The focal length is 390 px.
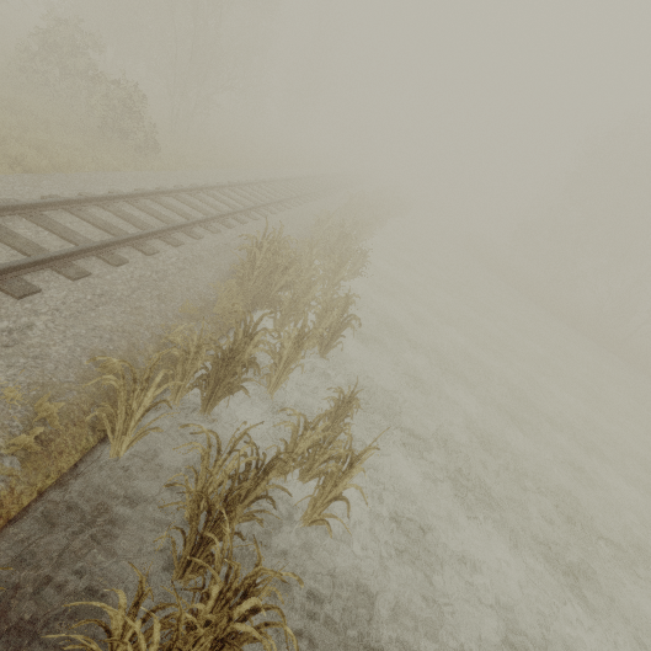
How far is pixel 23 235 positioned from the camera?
272 inches

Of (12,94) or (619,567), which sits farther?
(12,94)

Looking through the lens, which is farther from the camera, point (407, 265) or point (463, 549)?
point (407, 265)

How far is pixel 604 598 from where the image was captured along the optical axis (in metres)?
7.04

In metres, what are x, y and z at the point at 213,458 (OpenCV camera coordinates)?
(-1.65, 1.97, 5.73)

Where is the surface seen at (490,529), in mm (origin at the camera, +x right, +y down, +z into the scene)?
(3114, 3860, 7208)

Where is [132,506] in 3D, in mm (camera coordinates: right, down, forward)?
(-2306, 2170, 4610)

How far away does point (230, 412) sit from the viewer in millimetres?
6672

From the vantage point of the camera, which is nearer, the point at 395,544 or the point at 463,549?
the point at 395,544

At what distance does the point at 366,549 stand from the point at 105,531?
3.47m

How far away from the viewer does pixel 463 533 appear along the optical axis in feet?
22.3

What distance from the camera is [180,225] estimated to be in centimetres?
984

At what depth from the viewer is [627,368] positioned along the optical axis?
2698cm

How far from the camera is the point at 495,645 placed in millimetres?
5232

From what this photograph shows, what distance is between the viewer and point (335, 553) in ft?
17.5

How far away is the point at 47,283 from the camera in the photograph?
240 inches

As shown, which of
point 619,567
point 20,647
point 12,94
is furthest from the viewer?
point 12,94

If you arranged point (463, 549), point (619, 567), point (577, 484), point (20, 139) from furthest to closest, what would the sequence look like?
1. point (20, 139)
2. point (577, 484)
3. point (619, 567)
4. point (463, 549)

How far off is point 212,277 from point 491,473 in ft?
25.7

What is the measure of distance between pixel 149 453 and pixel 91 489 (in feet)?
2.76
